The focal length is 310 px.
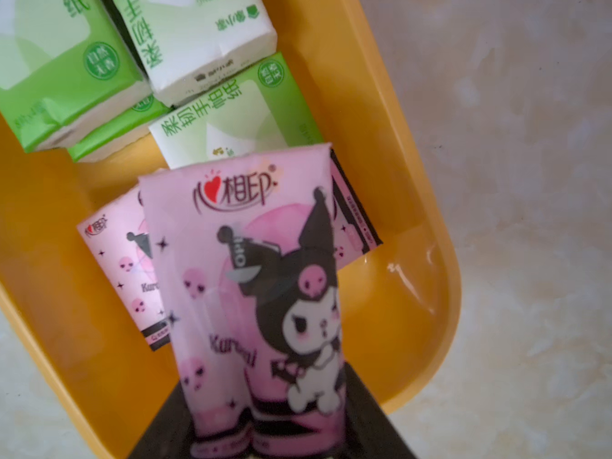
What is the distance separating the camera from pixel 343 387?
0.249 ft

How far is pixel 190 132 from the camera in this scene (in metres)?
0.14

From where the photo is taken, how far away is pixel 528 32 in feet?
0.65

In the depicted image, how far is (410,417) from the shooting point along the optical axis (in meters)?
0.22

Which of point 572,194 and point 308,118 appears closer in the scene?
point 308,118

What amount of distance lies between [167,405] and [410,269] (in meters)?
0.13

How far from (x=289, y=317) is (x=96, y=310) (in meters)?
0.12

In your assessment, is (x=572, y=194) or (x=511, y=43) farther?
(x=572, y=194)

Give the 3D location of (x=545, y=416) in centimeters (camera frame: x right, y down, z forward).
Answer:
(16.3, 12.1, 24.5)

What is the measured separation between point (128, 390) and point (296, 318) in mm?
116

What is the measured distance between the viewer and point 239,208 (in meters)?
0.07

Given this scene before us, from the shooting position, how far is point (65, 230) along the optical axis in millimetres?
133

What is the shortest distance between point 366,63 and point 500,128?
0.13 meters

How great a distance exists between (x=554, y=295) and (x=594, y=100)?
0.384 feet

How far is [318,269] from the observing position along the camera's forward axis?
7.2 cm

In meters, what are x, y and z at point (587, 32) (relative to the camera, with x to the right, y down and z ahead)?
(0.167, -0.111, 0.205)

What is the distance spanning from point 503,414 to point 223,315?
0.811ft

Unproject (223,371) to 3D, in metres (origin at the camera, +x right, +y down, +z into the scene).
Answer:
(-0.020, 0.031, 0.072)

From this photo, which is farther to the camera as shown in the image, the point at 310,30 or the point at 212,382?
the point at 310,30

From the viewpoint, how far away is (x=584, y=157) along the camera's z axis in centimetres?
21.8

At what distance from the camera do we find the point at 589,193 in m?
0.22

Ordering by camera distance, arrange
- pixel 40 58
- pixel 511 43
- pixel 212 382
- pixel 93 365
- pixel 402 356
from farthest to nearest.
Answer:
1. pixel 511 43
2. pixel 402 356
3. pixel 93 365
4. pixel 40 58
5. pixel 212 382

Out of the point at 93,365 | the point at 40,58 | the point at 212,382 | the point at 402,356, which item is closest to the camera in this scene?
the point at 212,382
